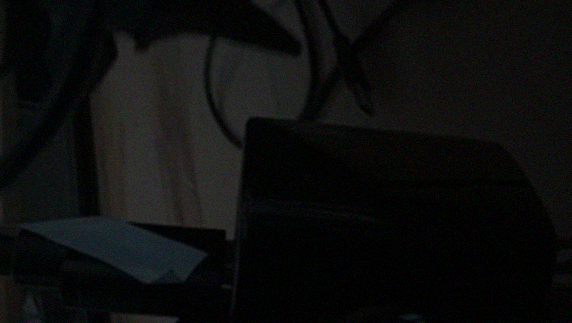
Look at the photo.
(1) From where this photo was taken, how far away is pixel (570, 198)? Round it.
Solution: around 24 centimetres
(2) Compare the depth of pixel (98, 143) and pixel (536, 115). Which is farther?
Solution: pixel (98, 143)
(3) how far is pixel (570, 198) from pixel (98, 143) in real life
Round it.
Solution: around 46 centimetres
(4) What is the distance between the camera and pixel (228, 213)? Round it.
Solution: around 42 centimetres
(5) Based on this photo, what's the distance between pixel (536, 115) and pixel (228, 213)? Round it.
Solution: around 21 centimetres
